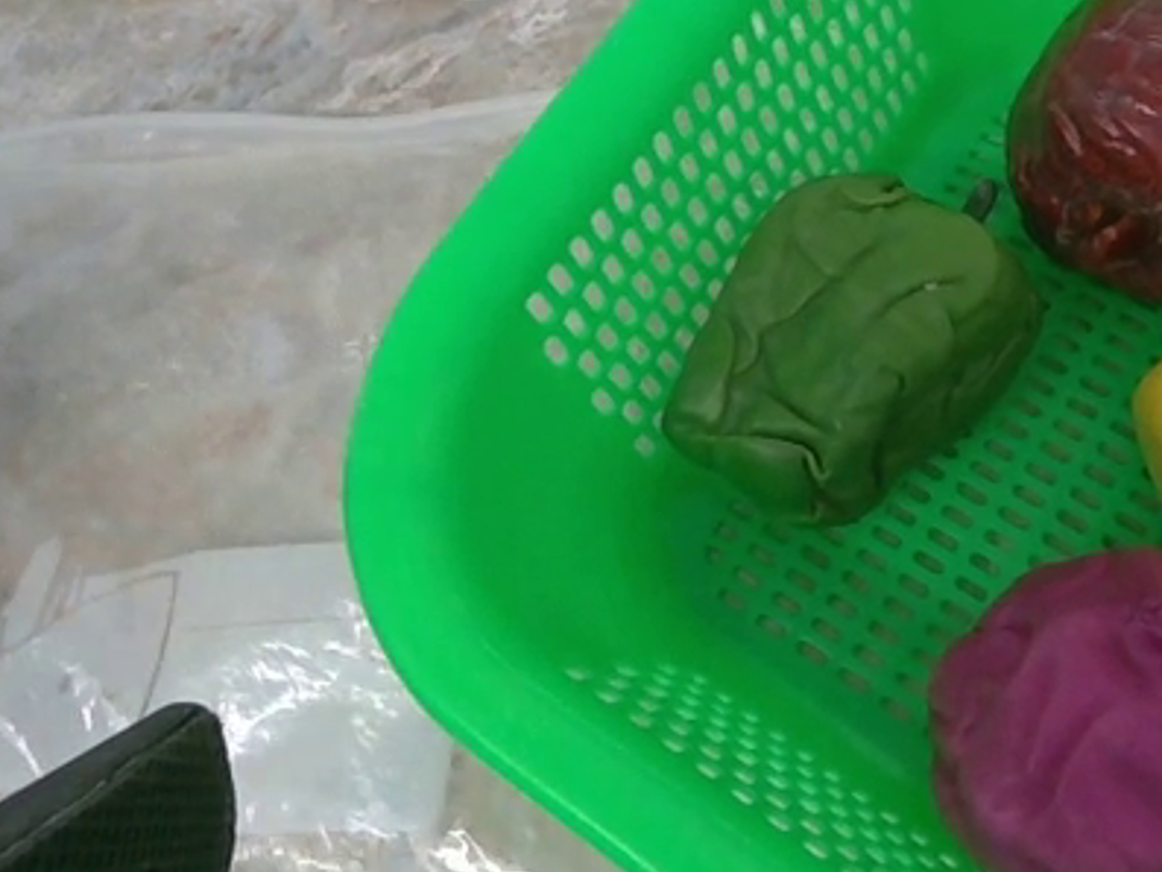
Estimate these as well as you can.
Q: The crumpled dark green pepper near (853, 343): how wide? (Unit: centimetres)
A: approximately 6.7 cm
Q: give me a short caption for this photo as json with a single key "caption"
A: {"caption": "colourful lumpy objects in a plastic basket with holes"}
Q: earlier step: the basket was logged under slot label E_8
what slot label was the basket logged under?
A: it was logged under slot label E_8.
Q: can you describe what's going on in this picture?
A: a bright plastic basket with holes in it sits on a mottled surface partly covered by clear plastic. inside it are a wrinkled green lump, part of a purple one, a dark red shiny one and a bit of something yellow. a dark gripper tip pokes in at the bottom left.
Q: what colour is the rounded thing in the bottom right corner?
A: purple, a bit magenta
